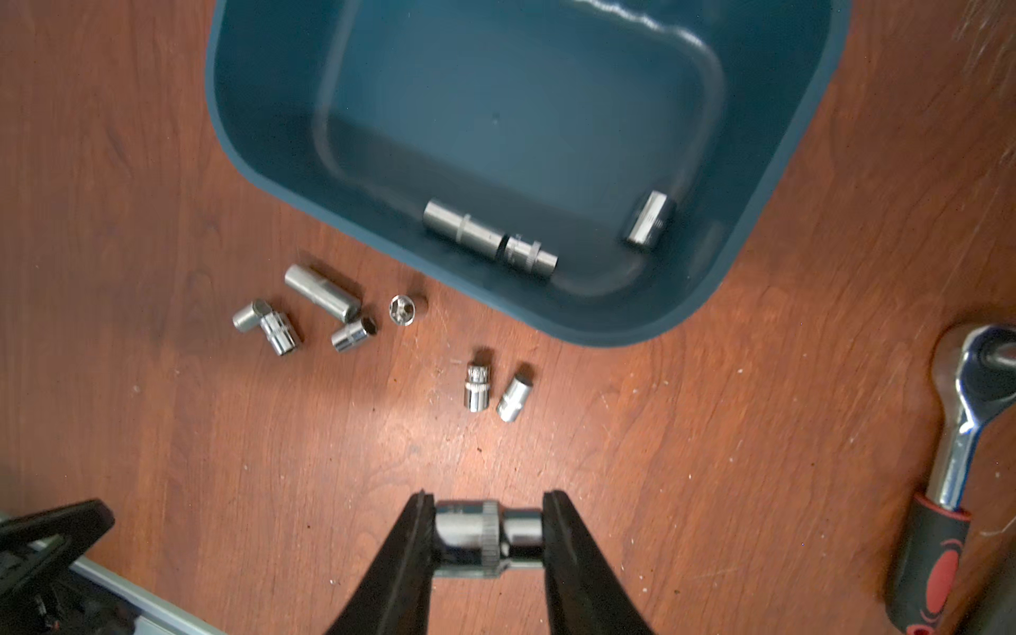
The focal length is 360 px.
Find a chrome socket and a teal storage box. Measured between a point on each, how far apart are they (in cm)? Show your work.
Chrome socket: at (466, 536), depth ≈ 8.3 cm
Teal storage box: at (264, 110), depth ≈ 19.6 cm
Gap across the image ≈ 19.5 cm
Depth gap = 19.6 − 8.3 = 11.3 cm
Total distance = √(gap across the image² + depth gap²) = √(19.5² + 11.3²) = 22.5 cm
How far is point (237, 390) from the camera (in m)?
0.26
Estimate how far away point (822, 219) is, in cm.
18.1
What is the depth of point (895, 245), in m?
0.18
